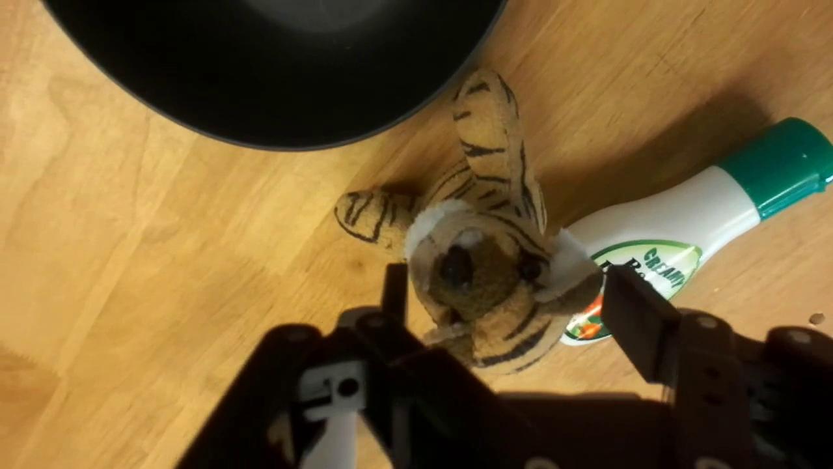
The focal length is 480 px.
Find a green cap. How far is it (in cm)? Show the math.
Location: (779, 167)
Edges: (760, 135), (804, 197)
Apparent size = √((804 − 760)² + (197 − 135)²) = 76 px
True size ≈ 3.3 cm
Distance = focal length × true size ÷ apparent size = 480 × 3.3 ÷ 76 = 20.8 cm
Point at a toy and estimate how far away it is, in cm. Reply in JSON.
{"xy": [504, 279], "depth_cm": 15.0}
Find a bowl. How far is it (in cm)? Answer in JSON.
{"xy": [290, 75], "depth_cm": 21.5}
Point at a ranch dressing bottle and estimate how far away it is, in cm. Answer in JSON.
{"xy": [660, 233], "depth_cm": 22.1}
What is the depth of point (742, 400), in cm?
8.6
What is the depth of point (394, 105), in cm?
17.9
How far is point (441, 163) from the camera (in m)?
0.25
